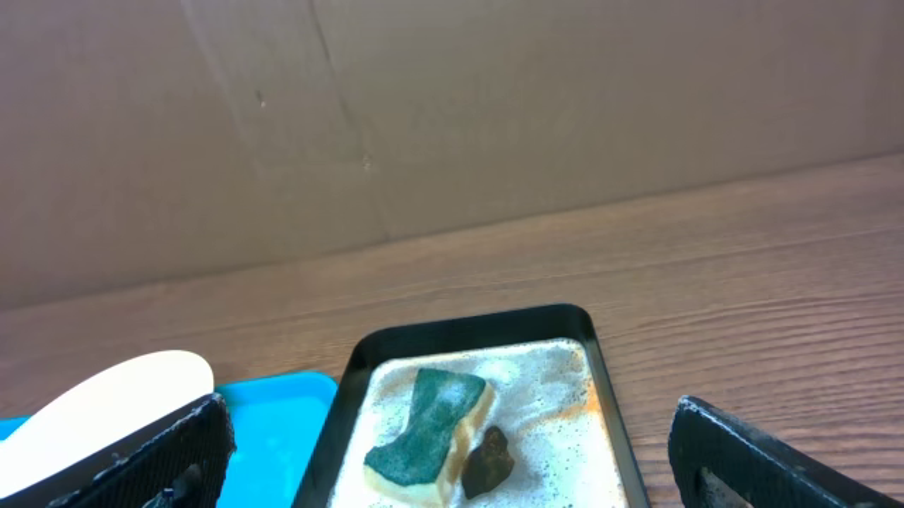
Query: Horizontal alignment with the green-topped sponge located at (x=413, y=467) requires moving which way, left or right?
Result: left
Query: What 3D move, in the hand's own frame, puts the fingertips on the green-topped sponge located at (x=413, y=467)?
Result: 2.1 cm to the left; 15.3 cm down; 11.7 cm forward
